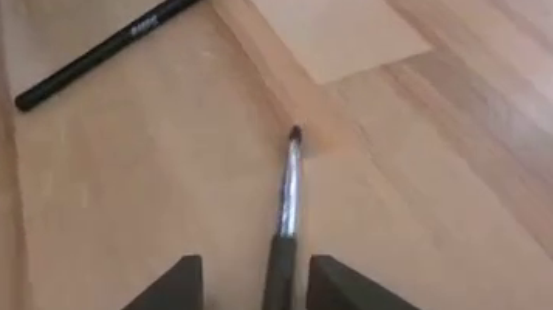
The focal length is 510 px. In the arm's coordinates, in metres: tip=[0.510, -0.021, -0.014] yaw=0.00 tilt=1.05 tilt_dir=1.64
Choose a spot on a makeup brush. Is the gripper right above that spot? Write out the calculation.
Makeup brush: at (276, 290)
Where the gripper would land: (262, 276)
Gap right in the picture ≈ 0.003 m
Gap up in the picture ≈ -0.006 m
Picture right, in the arm's axes = (cos(yaw), sin(yaw)) = (cos(0.00), sin(0.00)) = (1.000, 0.000)
Picture up, in the arm's axes = (-sin(yaw), cos(yaw)) = (0.000, 1.000)
Move = gap right × picture right + gap up × picture up = 0.003 × (1.000, 0.000) + (-0.006) × (0.000, 1.000) = (0.003, -0.006) m
Goal = tip + move = (0.510, -0.021) + (0.003, -0.006) = (0.513, -0.027) m
Distance to move = √(0.003² + (-0.006)²) = 0.007 m
Lined up (within 0.02 m)? 0.007 < 0.02, so yes
